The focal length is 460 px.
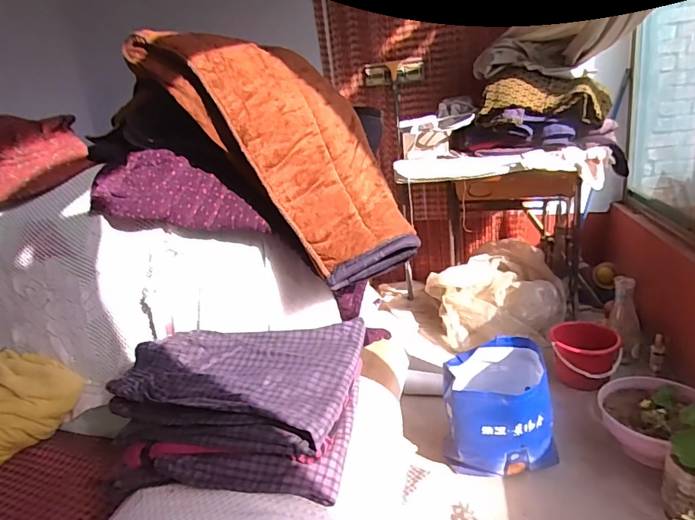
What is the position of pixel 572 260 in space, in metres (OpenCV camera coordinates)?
(1.011, 0.002, 2.065)

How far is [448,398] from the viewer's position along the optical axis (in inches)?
48.10

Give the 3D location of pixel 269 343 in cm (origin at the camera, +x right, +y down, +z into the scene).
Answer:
(-11.7, 12.5, 68.8)

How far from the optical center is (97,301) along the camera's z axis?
850 millimetres

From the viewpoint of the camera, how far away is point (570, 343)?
1.583 metres

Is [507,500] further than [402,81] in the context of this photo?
No

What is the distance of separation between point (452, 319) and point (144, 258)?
4.881ft

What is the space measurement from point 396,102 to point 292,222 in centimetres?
202.2

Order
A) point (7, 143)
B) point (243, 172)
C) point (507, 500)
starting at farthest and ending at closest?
point (507, 500), point (7, 143), point (243, 172)

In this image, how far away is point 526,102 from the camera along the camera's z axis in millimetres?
1768

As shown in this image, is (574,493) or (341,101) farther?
(574,493)

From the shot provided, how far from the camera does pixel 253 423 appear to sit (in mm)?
533

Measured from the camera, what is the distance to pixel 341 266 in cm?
62.8

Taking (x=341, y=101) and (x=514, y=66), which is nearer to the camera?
(x=341, y=101)

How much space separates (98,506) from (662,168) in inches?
107.18

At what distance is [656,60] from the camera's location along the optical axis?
7.023 feet

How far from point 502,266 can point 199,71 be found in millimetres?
1749

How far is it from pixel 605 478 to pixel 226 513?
1.205 metres

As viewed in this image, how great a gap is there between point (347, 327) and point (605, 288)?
1947 mm

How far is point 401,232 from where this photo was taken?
633 millimetres

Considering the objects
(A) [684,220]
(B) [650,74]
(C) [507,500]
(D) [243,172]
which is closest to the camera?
(D) [243,172]

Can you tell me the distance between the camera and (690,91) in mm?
2194

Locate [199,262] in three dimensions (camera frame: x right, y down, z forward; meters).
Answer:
(-0.251, 0.004, 0.779)
